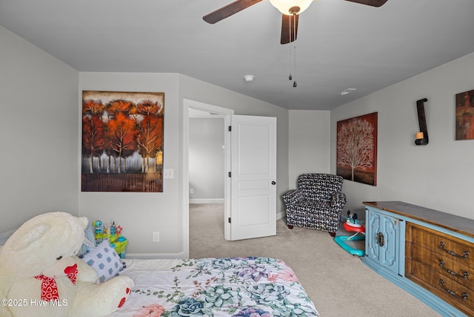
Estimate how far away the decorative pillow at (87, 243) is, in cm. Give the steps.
Endpoints: (90, 224), (80, 257)
Actual size ≈ 25.8 cm
Size in pixels = √((90 − 80)² + (257 − 224)²) = 34 px
Focal length ≈ 220 px
Depth = focal length × actual size / size in pixels = 220 × 25.8 / 34 = 166.9 cm
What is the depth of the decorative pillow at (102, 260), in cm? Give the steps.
Endpoints: (93, 247), (115, 276)
Actual size ≈ 23.8 cm
Size in pixels = √((115 − 93)² + (276 − 247)²) = 36 px
Depth = focal length × actual size / size in pixels = 220 × 23.8 / 36 = 145.4 cm
